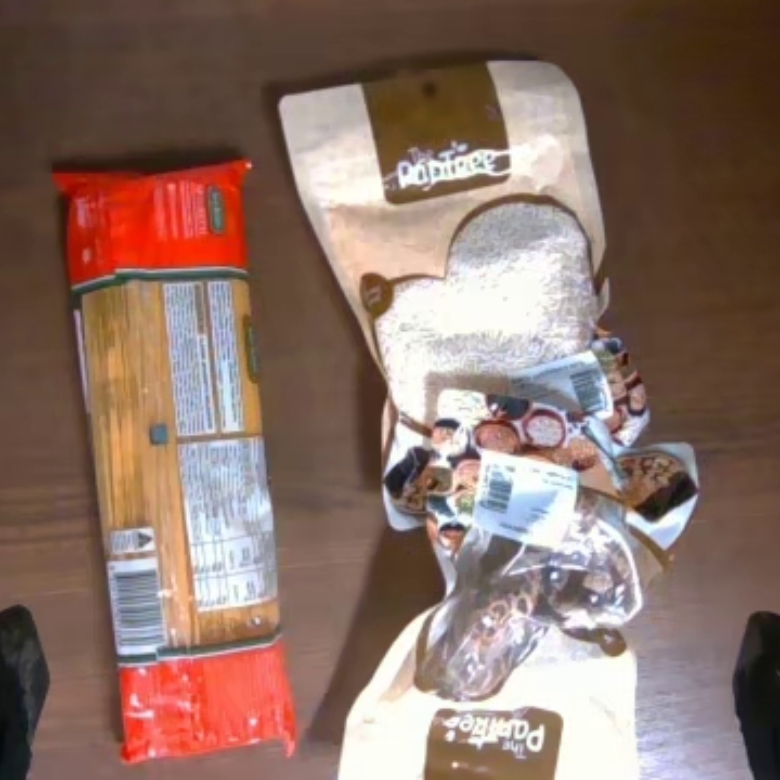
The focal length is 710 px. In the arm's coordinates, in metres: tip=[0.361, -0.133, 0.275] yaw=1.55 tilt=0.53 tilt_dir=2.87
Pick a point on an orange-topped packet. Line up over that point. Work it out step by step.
Orange-topped packet: at (154, 226)
Where the gripper would land: (319, 495)
Offset right in the image ≈ -0.082 m
Offset up in the image ≈ 0.132 m
Image right, in the arm's axes = (cos(yaw), sin(yaw)) = (cos(1.55), sin(1.55)) = (0.021, 1.000)
Image up, in the arm's axes = (-sin(yaw), cos(yaw)) = (-1.000, 0.021)
Move = offset right × image right + offset up × image up = -0.082 × (0.021, 1.000) + 0.132 × (-1.000, 0.021) = (-0.134, -0.079) m
Goal = tip + move = (0.361, -0.133) + (-0.134, -0.079) = (0.227, -0.212) m
Distance to move = √((-0.134)² + (-0.079)²) = 0.156 m
Lined up already (within 0.02 m)? 0.156 ≥ 0.02, so no
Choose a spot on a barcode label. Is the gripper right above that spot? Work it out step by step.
Barcode label: at (135, 603)
Where the gripper would land: (319, 495)
Offset right in the image ≈ -0.087 m
Offset up in the image ≈ -0.048 m
Image right, in the arm's axes = (cos(yaw), sin(yaw)) = (cos(1.55), sin(1.55)) = (0.021, 1.000)
Image up, in the arm's axes = (-sin(yaw), cos(yaw)) = (-1.000, 0.021)
Move = offset right × image right + offset up × image up = -0.087 × (0.021, 1.000) + (-0.048) × (-1.000, 0.021) = (0.046, -0.088) m
Goal = tip + move = (0.361, -0.133) + (0.046, -0.088) = (0.407, -0.221) m
Distance to move = √(0.046² + (-0.088)²) = 0.099 m
Lined up (within 0.02 m)? 0.099 ≥ 0.02, so no
